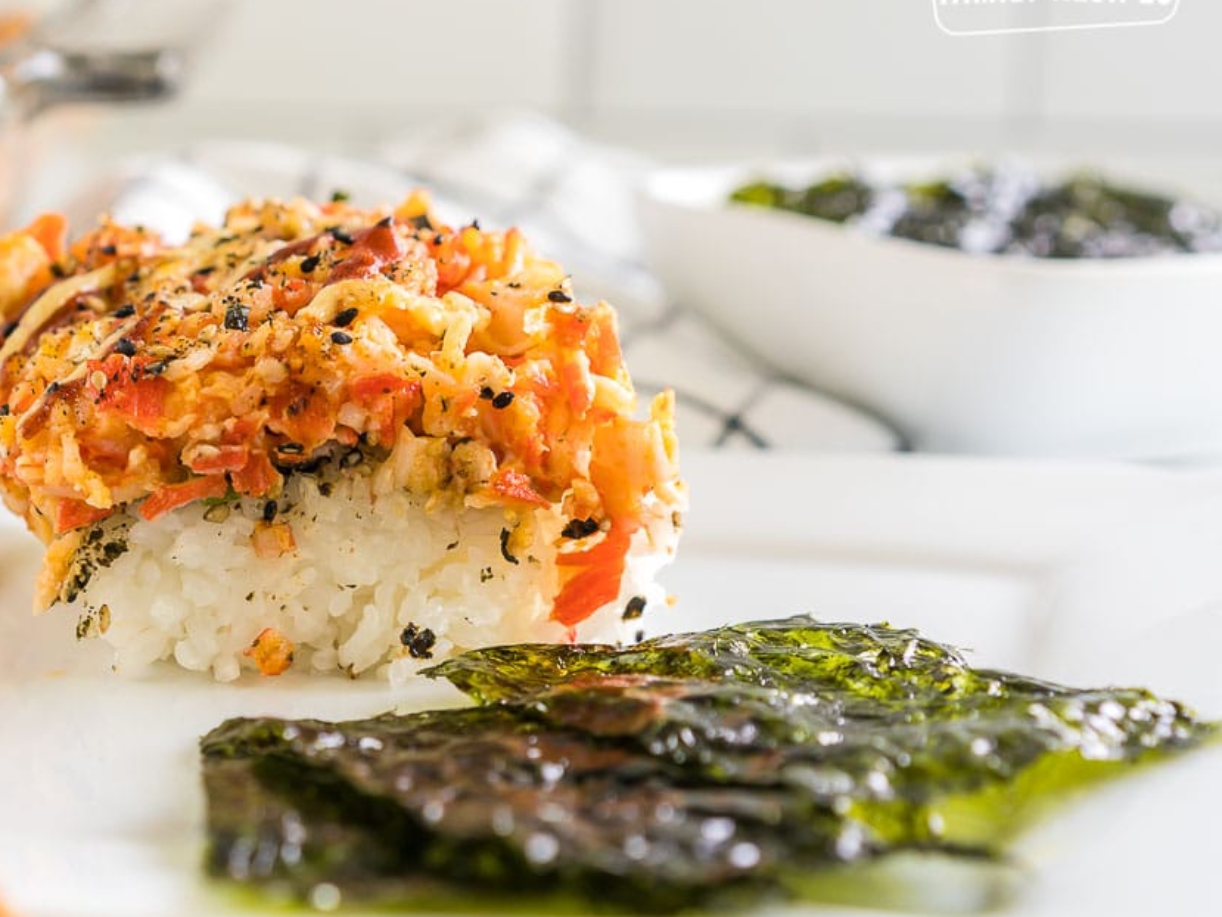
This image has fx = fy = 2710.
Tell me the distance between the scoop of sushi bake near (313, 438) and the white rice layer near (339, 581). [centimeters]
2.0
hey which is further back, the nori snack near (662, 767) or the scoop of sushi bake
scoop of sushi bake
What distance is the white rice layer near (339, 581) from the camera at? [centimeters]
31.9
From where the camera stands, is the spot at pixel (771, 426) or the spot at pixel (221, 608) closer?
spot at pixel (221, 608)
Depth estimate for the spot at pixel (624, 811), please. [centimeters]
25.2
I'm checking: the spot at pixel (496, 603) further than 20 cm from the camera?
Yes
